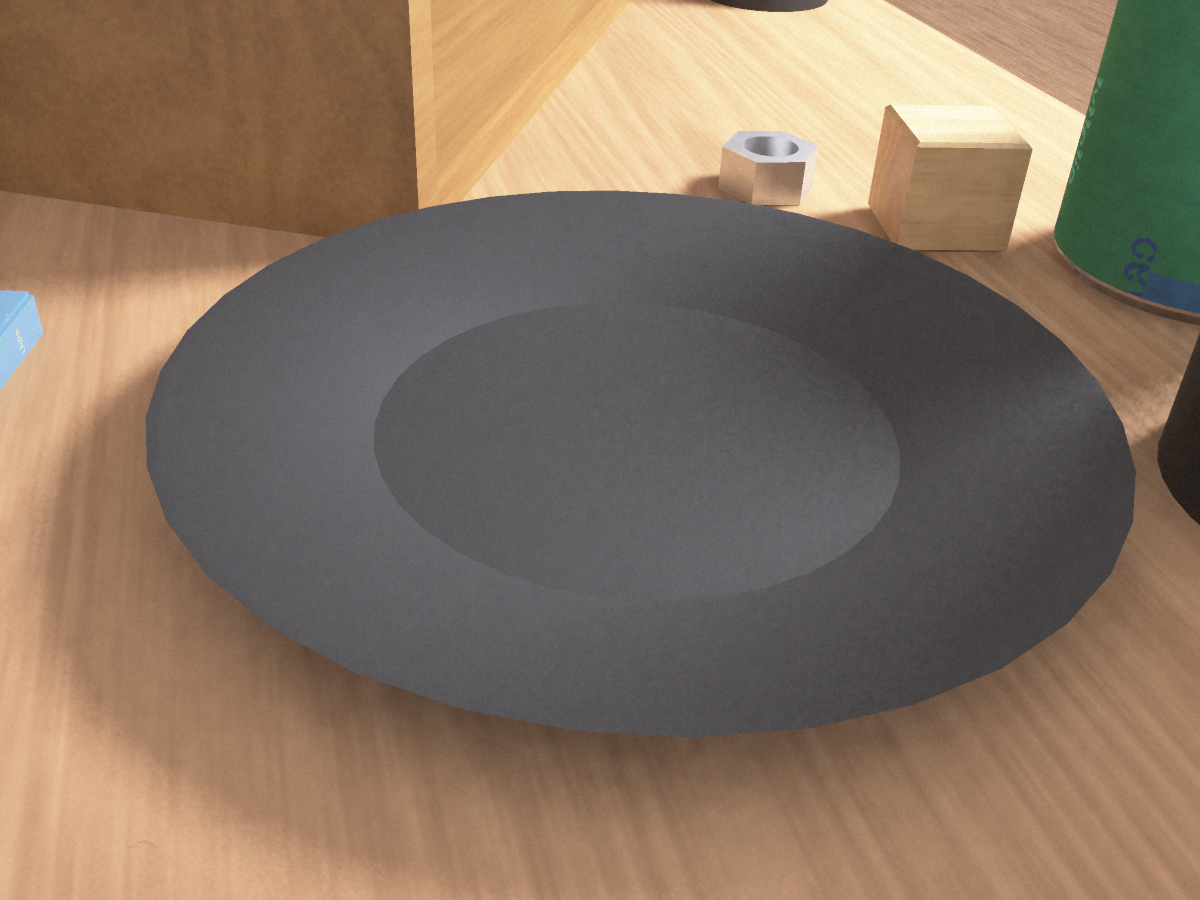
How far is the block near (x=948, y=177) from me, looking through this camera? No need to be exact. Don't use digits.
thirteen inches
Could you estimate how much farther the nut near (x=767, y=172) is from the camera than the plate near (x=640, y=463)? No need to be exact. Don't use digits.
four inches
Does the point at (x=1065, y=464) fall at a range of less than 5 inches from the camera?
no
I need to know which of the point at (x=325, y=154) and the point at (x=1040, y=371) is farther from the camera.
the point at (x=325, y=154)
